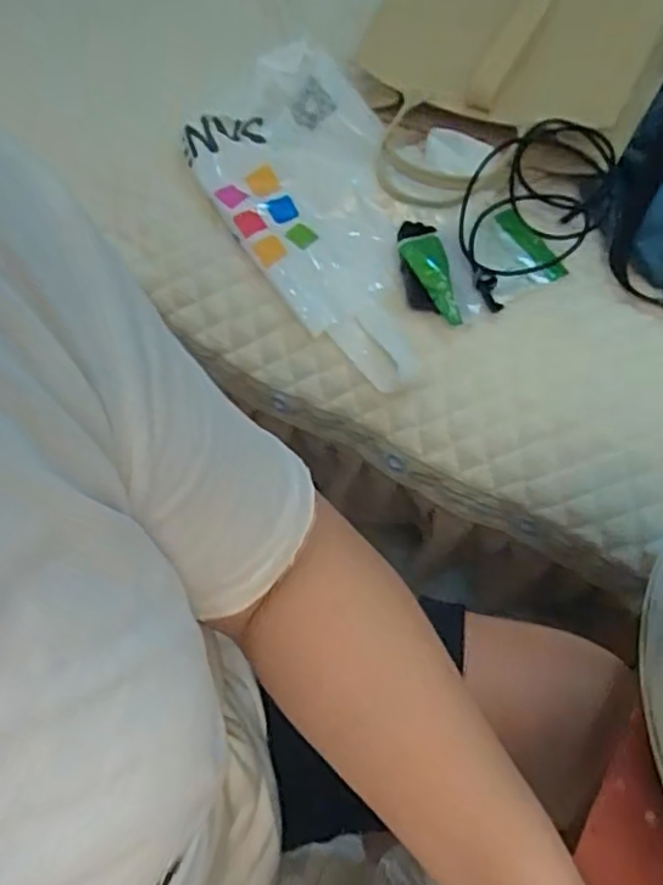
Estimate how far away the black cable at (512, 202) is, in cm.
79.7
